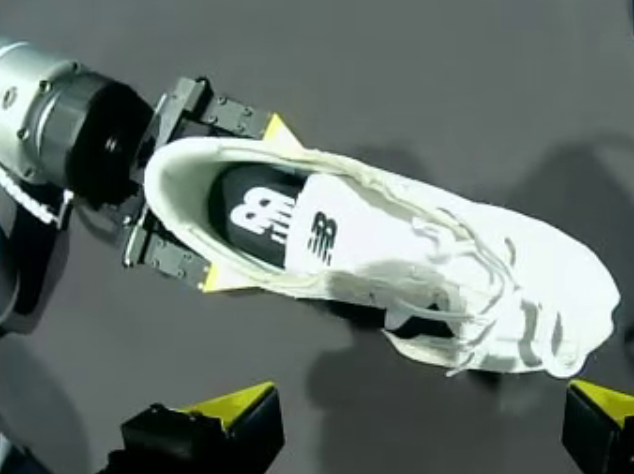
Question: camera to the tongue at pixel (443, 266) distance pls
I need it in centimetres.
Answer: It's roughly 19 centimetres from the lens.

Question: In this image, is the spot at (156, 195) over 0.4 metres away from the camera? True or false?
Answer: false

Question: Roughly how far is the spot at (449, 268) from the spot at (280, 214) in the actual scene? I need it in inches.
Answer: Roughly 5 inches.

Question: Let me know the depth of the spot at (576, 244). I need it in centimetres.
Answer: 20 centimetres from the camera.

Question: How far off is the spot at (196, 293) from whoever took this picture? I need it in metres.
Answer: Roughly 0.30 metres.

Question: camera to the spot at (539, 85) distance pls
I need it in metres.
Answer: About 0.26 metres from the camera.

